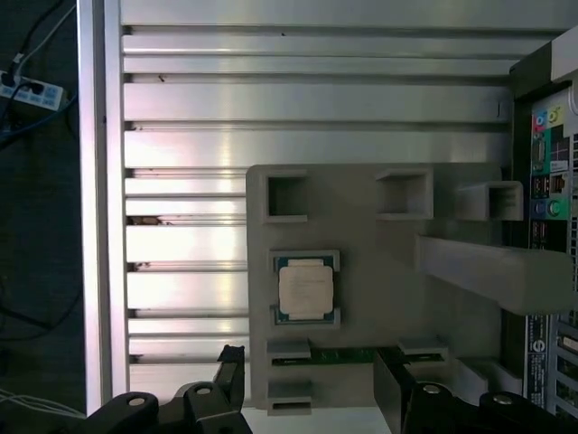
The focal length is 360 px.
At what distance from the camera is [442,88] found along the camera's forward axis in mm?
303

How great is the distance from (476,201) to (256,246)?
17.6 centimetres

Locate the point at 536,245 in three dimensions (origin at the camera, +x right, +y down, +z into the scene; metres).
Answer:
(0.199, 0.019, 0.285)

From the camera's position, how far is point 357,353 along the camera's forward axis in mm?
295

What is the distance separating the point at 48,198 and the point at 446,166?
3.894ft

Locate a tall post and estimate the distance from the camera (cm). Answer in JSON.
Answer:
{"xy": [491, 266], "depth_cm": 18.6}

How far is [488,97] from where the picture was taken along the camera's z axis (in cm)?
30.5

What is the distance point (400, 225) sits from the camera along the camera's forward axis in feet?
0.986

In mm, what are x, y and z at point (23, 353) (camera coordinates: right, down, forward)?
(-845, 418, 1122)

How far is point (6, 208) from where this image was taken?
109.5 cm

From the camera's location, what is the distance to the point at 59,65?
42.97 inches

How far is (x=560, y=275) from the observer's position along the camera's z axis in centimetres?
16.3

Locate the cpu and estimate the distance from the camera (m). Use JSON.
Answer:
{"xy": [303, 289], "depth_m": 0.285}

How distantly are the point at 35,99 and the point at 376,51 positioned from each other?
1.163 m

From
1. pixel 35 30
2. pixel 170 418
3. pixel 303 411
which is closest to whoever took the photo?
pixel 170 418

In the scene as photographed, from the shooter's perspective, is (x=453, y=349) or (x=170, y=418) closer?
(x=170, y=418)

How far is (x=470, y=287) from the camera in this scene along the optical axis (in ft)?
0.711

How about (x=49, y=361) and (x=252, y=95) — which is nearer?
(x=252, y=95)

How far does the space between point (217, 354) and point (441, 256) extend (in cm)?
20.0
